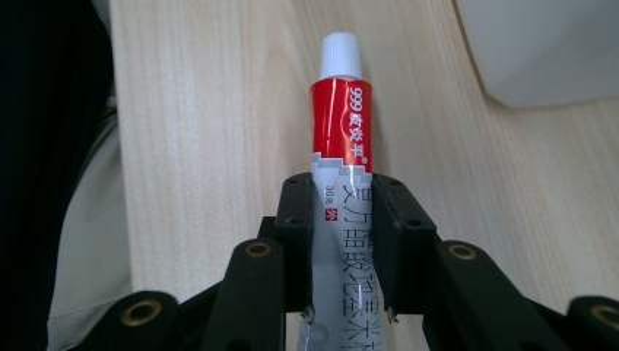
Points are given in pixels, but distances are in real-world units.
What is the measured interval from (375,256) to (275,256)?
0.03m

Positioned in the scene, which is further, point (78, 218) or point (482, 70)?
point (78, 218)

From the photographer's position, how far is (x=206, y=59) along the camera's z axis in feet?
0.44

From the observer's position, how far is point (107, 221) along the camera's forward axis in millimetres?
187

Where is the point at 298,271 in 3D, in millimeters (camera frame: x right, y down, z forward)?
(-2, 22, 73)

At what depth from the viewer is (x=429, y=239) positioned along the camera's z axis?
6.9 centimetres

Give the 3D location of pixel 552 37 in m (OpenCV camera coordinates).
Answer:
(0.071, -0.040, 0.092)

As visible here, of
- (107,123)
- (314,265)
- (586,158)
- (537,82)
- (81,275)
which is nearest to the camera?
(314,265)

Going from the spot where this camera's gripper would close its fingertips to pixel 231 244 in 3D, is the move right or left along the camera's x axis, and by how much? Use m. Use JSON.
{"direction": "left", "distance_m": 0.039}

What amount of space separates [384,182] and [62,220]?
0.655 ft

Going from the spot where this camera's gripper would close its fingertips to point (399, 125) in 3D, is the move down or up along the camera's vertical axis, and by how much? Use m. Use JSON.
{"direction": "up", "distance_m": 0.027}

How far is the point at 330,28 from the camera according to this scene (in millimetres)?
138

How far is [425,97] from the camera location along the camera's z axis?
134 millimetres

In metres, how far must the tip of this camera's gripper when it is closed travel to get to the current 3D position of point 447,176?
0.05

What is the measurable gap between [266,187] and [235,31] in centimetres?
7.0

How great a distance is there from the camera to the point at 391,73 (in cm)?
13.5

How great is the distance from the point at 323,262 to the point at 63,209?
188mm

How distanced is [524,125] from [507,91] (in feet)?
0.08

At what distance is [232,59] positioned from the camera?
5.32 inches

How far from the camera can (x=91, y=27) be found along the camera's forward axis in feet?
0.68

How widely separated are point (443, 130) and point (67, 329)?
250 millimetres

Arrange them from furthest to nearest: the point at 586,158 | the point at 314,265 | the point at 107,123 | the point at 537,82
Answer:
the point at 107,123 > the point at 586,158 > the point at 537,82 > the point at 314,265

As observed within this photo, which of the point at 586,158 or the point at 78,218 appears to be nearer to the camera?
the point at 586,158

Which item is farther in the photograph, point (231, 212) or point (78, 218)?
point (78, 218)

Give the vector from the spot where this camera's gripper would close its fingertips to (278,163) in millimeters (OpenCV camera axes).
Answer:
(-21, -11, 15)

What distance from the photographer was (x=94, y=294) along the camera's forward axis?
7.46 inches

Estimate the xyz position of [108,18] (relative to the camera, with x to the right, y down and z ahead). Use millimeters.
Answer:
(-143, -112, 225)
